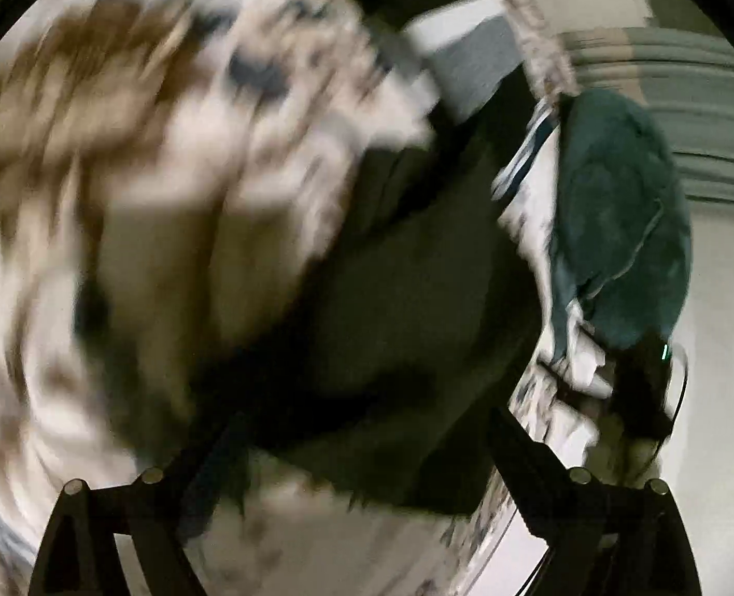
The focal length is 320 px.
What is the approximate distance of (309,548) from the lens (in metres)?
0.20

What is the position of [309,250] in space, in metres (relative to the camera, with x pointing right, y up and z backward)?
(-0.035, 0.029, -0.190)

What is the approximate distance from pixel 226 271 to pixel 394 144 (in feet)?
0.54

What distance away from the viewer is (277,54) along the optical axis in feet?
0.49

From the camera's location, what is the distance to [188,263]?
0.14 metres

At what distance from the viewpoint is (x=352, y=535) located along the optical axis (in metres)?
0.24

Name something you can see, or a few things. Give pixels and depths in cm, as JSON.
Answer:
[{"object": "dark teal garment", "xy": [621, 216], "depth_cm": 51.5}]

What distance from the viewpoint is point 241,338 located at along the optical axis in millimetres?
163

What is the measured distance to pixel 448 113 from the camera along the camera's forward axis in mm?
237

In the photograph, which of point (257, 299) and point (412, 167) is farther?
point (412, 167)

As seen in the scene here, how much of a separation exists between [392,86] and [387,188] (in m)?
0.10

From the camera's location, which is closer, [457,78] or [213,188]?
[213,188]

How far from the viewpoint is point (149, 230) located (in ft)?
0.40

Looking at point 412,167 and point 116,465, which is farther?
point 412,167

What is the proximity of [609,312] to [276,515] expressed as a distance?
2.696 ft

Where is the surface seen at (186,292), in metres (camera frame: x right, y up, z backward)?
(-0.090, 0.004, -0.140)

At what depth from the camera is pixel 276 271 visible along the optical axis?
0.577 ft

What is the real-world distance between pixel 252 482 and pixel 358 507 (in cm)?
11.8
